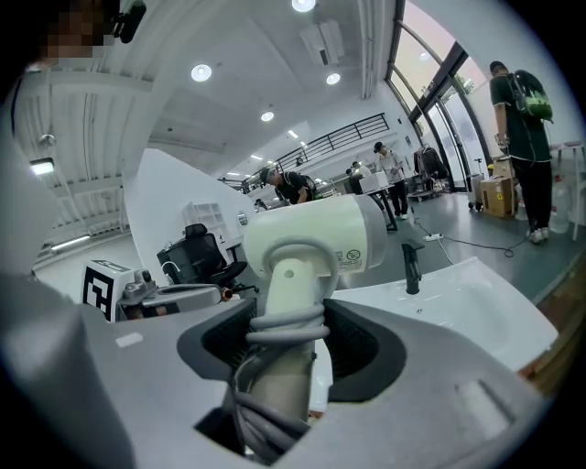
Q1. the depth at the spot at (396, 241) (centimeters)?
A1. 163.0 cm.

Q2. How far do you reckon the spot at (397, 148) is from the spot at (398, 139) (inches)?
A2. 15.6 in.

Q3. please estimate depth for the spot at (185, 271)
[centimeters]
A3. 164.0 cm.

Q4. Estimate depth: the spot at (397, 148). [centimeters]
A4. 409.0 cm.

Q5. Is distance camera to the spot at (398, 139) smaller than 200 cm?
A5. No.

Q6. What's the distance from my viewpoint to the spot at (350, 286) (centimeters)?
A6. 121.4 cm.

